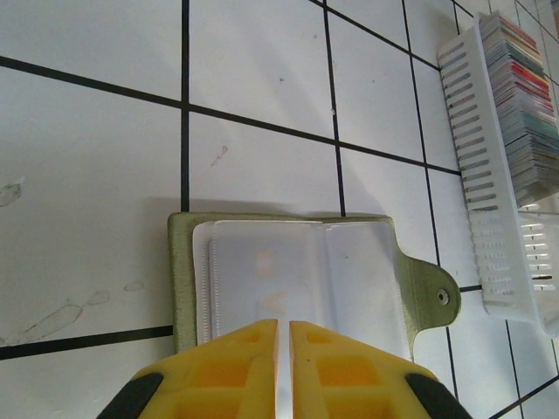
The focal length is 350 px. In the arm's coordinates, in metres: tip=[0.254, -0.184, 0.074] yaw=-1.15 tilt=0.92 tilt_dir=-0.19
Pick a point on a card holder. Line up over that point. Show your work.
Card holder: at (179, 279)
Going straight down, the gripper lands at: (201, 325)
Gap right in the picture ~ -0.009 m
Gap up in the picture ~ 0.017 m
Picture right, in the arm's axes = (cos(yaw), sin(yaw)) = (cos(-1.15), sin(-1.15)) = (0.408, -0.913)
Picture up, in the arm's axes = (-sin(yaw), cos(yaw)) = (0.913, 0.408)
Move = gap right * picture right + gap up * picture up = -0.009 * (0.408, -0.913) + 0.017 * (0.913, 0.408) = (0.012, 0.015) m
Target = tip + move = (0.254, -0.184) + (0.012, 0.015) = (0.266, -0.169) m
Length of the move = sqrt(0.012**2 + 0.015**2) = 0.019 m
Lined up before the move (within 0.02 m)? 0.019 < 0.02, so yes
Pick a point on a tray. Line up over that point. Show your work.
Tray: at (476, 148)
Going straight down, the gripper lands at: (201, 325)
Gap right in the picture ~ 0.231 m
Gap up in the picture ~ 0.132 m
Picture right, in the arm's axes = (cos(yaw), sin(yaw)) = (cos(-1.15), sin(-1.15)) = (0.408, -0.913)
Picture up, in the arm's axes = (-sin(yaw), cos(yaw)) = (0.913, 0.408)
Move = gap right * picture right + gap up * picture up = 0.231 * (0.408, -0.913) + 0.132 * (0.913, 0.408) = (0.215, -0.157) m
Target = tip + move = (0.254, -0.184) + (0.215, -0.157) = (0.469, -0.341) m
Length of the move = sqrt(0.215**2 + (-0.157)**2) = 0.266 m
Lined up before the move (within 0.02 m)? 0.266 >= 0.02, so no
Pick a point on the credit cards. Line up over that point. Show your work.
Credit cards: at (524, 97)
Going straight down, the gripper lands at: (201, 325)
Gap right in the picture ~ 0.242 m
Gap up in the picture ~ 0.167 m
Picture right, in the arm's axes = (cos(yaw), sin(yaw)) = (cos(-1.15), sin(-1.15)) = (0.408, -0.913)
Picture up, in the arm's axes = (-sin(yaw), cos(yaw)) = (0.913, 0.408)
Move = gap right * picture right + gap up * picture up = 0.242 * (0.408, -0.913) + 0.167 * (0.913, 0.408) = (0.251, -0.153) m
Target = tip + move = (0.254, -0.184) + (0.251, -0.153) = (0.505, -0.337) m
Length of the move = sqrt(0.251**2 + (-0.153)**2) = 0.294 m
Lined up before the move (within 0.02 m)? 0.294 >= 0.02, so no
